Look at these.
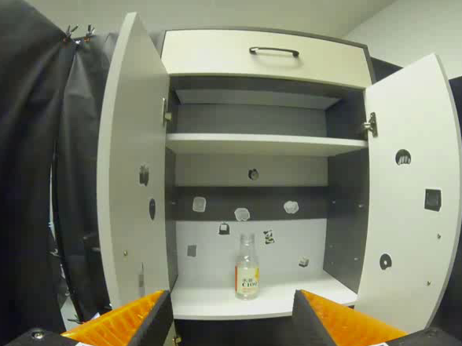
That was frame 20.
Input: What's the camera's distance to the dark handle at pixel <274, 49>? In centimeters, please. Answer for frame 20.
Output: around 48.5 cm
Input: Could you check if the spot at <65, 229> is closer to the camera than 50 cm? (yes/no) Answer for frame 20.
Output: no
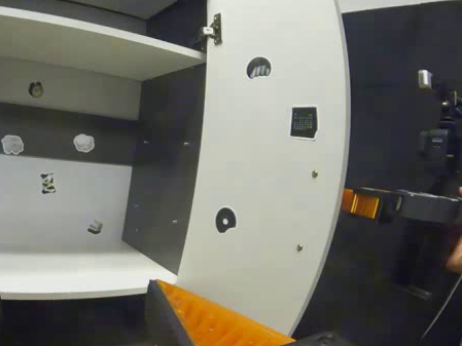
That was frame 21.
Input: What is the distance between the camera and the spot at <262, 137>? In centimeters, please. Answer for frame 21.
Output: around 43.9 cm
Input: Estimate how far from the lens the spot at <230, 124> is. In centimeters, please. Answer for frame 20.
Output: around 75.0 cm
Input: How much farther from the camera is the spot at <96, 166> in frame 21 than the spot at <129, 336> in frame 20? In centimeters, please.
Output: 57.2 cm
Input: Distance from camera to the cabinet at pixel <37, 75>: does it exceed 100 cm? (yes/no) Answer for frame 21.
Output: no
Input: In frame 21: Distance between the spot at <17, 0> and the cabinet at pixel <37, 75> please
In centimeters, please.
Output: around 20.1 cm
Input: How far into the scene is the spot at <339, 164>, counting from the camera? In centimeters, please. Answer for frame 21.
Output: around 35.7 cm
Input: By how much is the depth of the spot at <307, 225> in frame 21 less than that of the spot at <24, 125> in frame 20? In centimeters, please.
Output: 19.2 cm
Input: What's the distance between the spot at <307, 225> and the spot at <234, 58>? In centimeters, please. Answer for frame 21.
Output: around 29.2 cm
